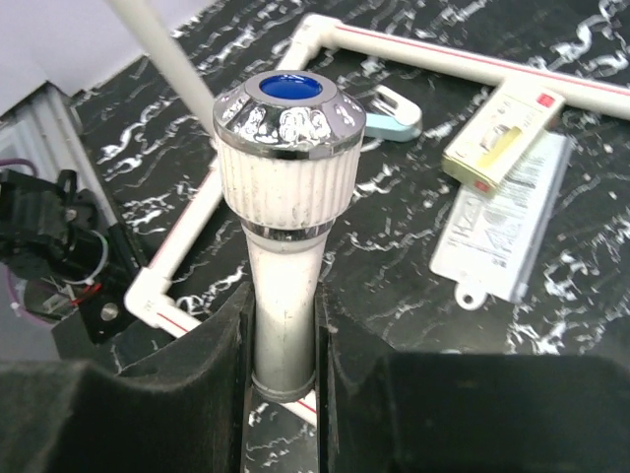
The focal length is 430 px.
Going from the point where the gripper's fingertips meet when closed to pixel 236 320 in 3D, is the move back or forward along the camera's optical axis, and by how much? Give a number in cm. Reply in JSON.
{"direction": "back", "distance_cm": 4.5}

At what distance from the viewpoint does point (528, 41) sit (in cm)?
46.4

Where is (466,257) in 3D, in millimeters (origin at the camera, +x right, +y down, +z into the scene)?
(139, 20, 393)

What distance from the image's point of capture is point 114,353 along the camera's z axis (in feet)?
1.47

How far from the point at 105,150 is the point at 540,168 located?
0.52 meters

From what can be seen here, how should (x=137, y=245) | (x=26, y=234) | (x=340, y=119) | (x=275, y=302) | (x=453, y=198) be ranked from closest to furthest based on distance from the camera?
1. (x=340, y=119)
2. (x=275, y=302)
3. (x=26, y=234)
4. (x=453, y=198)
5. (x=137, y=245)

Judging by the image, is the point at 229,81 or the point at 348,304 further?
the point at 229,81

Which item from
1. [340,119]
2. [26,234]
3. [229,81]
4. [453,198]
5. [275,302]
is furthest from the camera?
[229,81]

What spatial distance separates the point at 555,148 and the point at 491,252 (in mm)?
123

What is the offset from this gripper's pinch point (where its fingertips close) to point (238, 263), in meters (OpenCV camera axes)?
(-0.071, 0.010, 0.304)

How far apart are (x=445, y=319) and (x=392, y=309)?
48mm

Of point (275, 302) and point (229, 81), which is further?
point (229, 81)

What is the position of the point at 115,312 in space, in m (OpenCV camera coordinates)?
(-0.218, 0.083, 0.460)

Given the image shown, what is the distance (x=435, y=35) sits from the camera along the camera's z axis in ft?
1.63

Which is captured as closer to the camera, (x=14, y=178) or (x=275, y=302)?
(x=275, y=302)

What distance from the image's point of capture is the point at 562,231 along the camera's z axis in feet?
1.26

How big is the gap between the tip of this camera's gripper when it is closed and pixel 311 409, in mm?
262

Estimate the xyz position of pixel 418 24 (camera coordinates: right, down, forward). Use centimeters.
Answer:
(12.3, -25.1, 50.8)

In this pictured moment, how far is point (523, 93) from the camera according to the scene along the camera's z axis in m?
0.40

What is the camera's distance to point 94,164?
560 mm

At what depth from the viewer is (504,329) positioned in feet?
1.21

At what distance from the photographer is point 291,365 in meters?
0.13

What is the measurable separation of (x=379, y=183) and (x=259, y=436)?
27.1cm

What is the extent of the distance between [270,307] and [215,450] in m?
0.05

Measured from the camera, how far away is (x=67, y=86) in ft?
2.13

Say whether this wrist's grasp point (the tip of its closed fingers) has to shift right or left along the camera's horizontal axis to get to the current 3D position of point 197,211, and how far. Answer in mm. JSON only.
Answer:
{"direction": "left", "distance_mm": 117}

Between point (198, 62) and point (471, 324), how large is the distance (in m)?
0.47
